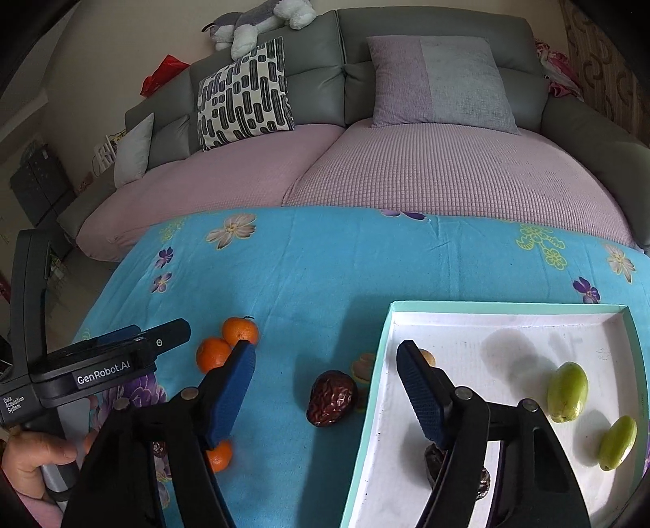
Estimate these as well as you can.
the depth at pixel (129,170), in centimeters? around 96 centimeters
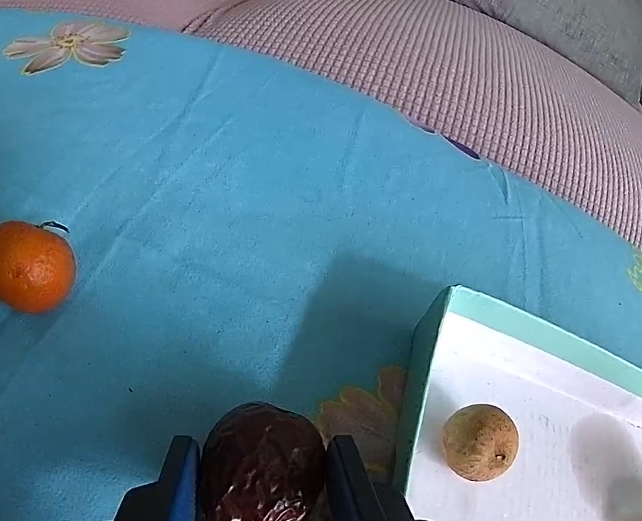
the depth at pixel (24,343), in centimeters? around 13 centimeters
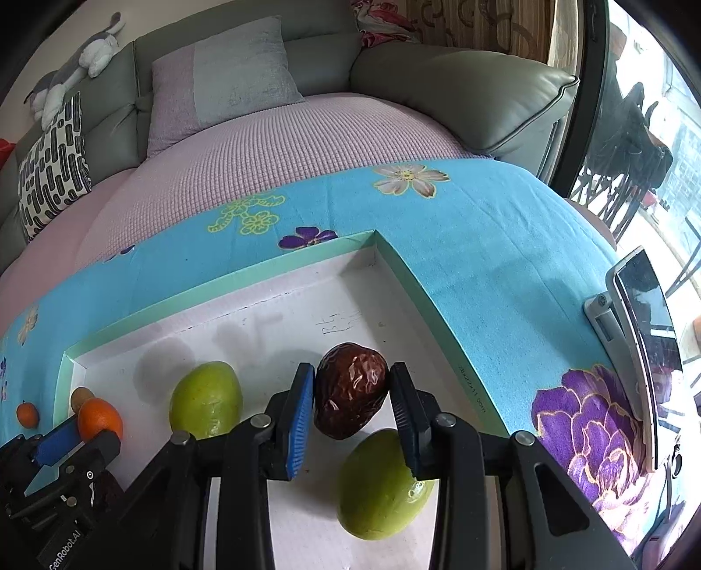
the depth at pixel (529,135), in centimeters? around 31 centimeters
